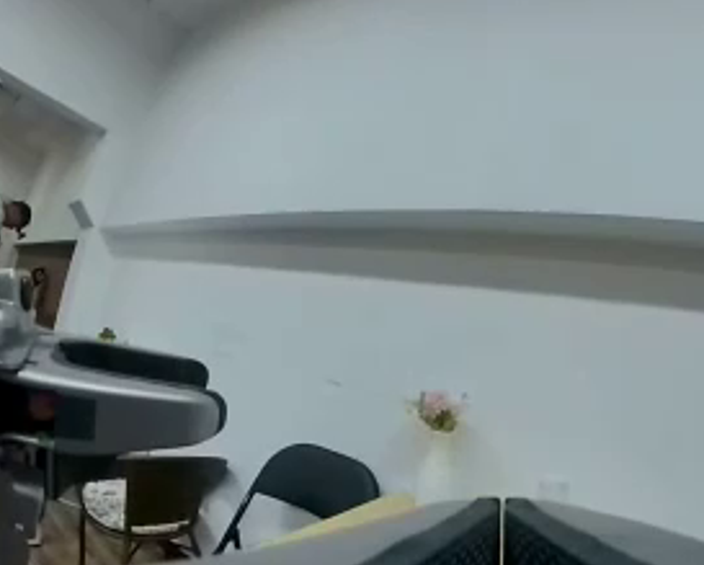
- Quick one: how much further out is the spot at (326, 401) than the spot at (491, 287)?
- About 0.239 meters further away.
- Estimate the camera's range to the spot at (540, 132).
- Around 0.871 meters.
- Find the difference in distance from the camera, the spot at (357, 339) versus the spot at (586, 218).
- About 0.473 meters further away.
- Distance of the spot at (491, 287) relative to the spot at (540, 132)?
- It comes to 0.429 meters.
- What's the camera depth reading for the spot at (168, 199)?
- Around 2.078 meters.
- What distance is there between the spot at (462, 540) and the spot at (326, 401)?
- It's about 1.200 meters.
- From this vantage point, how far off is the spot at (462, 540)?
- It's 0.082 meters away.
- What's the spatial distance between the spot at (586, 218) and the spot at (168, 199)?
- Just about 1.982 meters.
